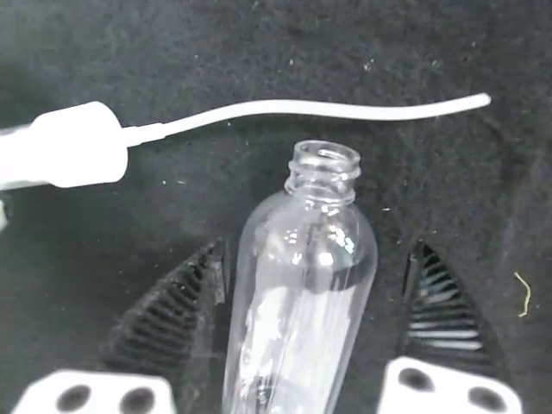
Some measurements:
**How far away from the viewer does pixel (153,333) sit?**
92 millimetres or so.

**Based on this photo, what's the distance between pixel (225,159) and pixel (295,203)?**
It comes to 34 millimetres.

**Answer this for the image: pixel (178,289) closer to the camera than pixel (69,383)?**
Nope.

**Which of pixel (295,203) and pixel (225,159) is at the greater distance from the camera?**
Probably pixel (225,159).

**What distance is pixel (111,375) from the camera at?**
It's 78 millimetres away.

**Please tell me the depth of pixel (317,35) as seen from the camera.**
119 millimetres, roughly.

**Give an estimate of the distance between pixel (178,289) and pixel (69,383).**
Just about 34 millimetres.

